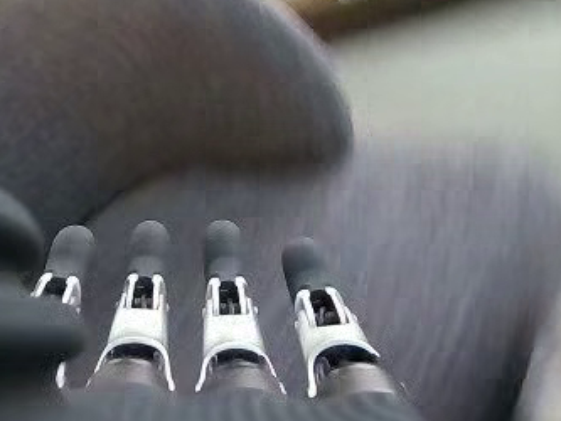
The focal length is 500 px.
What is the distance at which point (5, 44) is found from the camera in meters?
0.61

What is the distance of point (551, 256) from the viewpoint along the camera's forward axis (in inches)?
17.81

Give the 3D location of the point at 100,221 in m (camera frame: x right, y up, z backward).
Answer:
(-0.258, -0.020, -0.690)

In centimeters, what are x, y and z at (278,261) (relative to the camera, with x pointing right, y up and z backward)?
(-0.3, -4.9, -48.5)

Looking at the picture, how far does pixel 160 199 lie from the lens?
0.66m

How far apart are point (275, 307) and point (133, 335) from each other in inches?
13.78

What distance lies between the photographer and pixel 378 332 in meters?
0.40

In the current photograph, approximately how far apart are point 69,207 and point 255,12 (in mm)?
422

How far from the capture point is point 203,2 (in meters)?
0.50

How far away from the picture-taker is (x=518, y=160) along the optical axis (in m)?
0.48

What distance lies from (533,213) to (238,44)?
29.8 centimetres

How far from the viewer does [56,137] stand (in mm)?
675

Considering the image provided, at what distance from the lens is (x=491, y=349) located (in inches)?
16.29

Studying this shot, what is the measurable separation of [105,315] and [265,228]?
0.20 metres

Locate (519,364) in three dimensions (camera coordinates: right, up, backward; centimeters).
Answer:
(16.3, -10.7, -40.8)

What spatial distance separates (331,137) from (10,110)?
443 mm

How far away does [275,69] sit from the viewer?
1.688 ft
